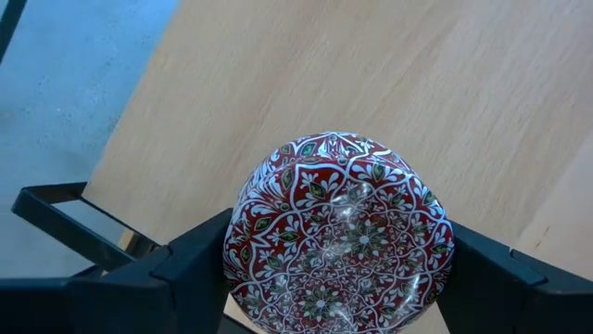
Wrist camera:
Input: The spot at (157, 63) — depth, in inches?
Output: 5.6
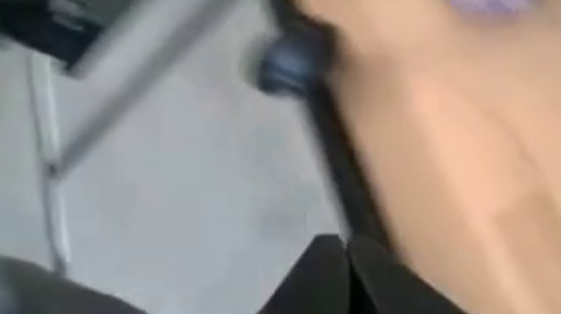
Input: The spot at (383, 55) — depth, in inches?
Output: 17.0
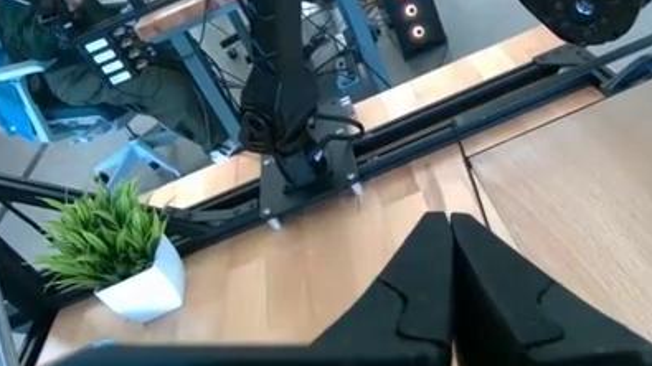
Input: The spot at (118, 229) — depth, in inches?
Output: 22.1
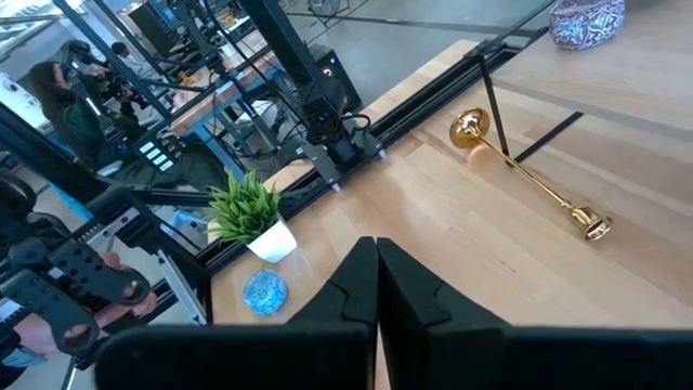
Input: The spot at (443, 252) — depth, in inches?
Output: 17.7
